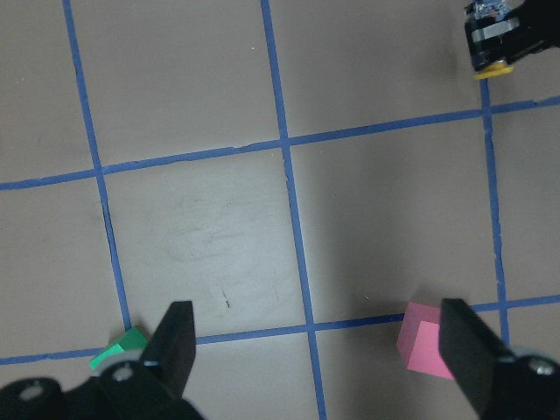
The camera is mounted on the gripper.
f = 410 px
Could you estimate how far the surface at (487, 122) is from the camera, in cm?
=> 48.0 cm
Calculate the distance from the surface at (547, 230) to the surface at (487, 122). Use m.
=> 0.149 m
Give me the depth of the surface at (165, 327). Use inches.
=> 4.8 in
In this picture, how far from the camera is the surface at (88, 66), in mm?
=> 499 mm
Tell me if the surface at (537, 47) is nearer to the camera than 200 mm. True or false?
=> false
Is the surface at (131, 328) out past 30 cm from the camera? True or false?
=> true
